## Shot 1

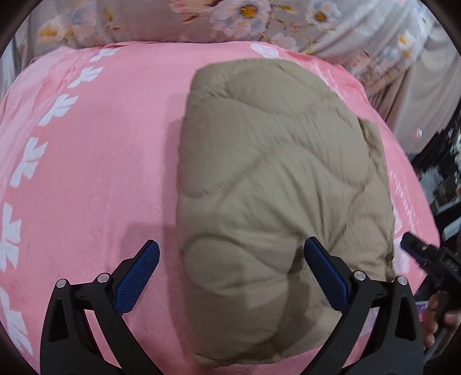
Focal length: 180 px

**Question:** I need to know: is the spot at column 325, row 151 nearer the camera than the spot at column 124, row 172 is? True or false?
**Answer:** true

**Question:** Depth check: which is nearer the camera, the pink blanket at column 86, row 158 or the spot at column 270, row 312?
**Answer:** the spot at column 270, row 312

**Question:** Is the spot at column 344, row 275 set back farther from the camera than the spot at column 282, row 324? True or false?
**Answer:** false

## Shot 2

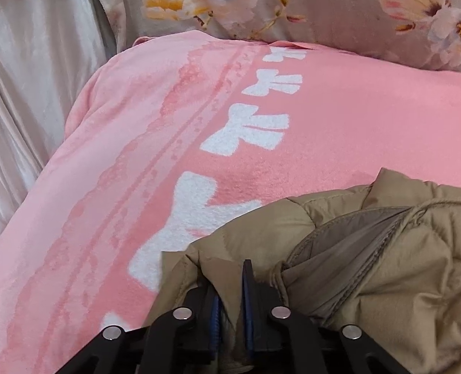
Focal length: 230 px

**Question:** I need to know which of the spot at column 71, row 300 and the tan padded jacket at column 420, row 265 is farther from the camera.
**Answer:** the spot at column 71, row 300

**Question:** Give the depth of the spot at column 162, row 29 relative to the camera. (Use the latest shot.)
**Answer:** around 48.8 cm

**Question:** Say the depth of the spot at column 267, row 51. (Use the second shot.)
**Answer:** around 45.6 cm

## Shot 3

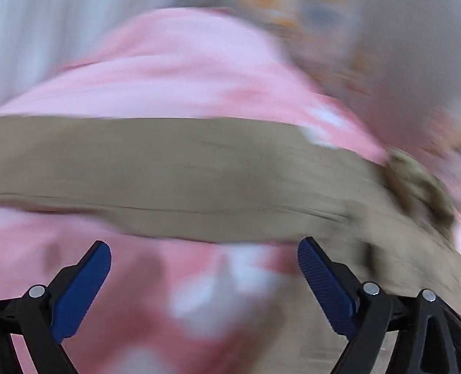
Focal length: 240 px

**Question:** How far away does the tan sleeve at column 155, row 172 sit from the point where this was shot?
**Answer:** around 22.1 cm

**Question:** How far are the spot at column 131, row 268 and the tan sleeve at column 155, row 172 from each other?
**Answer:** around 9.6 cm

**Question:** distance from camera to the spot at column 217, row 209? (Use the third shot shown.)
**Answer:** around 21.8 cm

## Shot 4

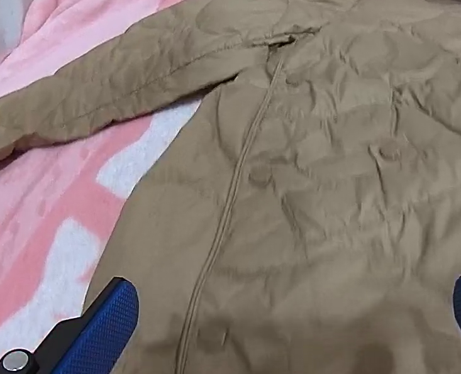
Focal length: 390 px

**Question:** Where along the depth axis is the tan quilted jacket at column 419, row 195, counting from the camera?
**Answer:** around 17.9 cm

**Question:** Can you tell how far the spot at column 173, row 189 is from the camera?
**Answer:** around 22.0 cm

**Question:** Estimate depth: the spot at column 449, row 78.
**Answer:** around 22.9 cm

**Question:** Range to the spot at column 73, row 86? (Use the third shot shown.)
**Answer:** around 26.1 cm

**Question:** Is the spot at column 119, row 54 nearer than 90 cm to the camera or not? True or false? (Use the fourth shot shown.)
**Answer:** true

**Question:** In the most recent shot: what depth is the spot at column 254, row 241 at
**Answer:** around 19.0 cm

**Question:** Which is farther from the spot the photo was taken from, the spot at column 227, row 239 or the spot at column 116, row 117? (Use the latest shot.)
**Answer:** the spot at column 116, row 117

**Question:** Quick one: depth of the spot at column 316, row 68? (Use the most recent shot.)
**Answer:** around 27.0 cm

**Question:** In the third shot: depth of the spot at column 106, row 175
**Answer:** around 19.3 cm

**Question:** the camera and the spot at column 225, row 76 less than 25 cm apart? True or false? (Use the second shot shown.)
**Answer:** false

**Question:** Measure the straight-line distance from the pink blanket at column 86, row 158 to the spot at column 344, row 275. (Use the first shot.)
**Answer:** around 29.9 cm

